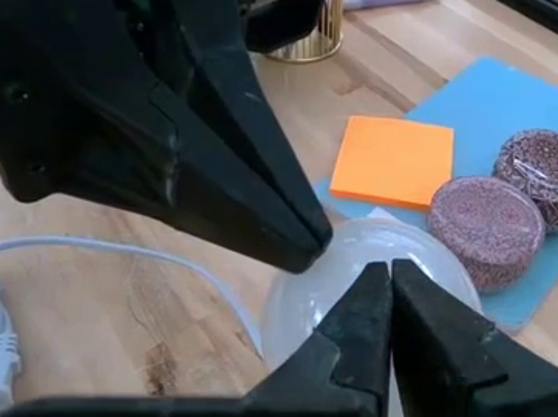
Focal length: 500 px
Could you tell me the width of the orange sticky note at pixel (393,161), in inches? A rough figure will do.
3 in
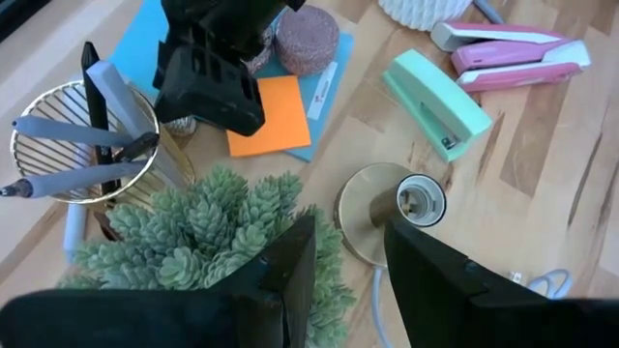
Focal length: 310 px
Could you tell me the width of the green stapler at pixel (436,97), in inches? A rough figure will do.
2 in
